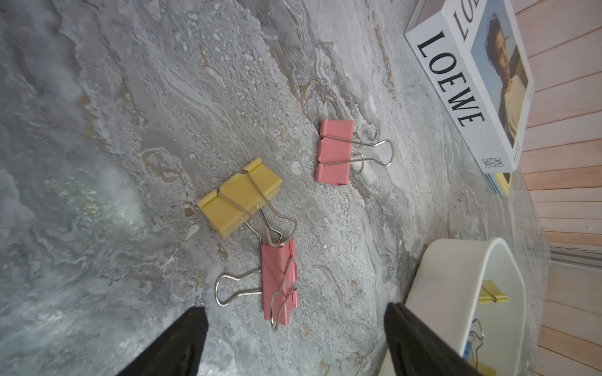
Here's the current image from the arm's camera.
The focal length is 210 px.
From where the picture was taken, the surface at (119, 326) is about 4 inches away.
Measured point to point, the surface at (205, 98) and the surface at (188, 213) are 3 inches apart.
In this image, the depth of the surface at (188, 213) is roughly 5 inches.
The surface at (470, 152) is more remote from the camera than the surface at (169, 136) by 8 inches.
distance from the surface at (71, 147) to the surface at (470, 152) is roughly 18 inches
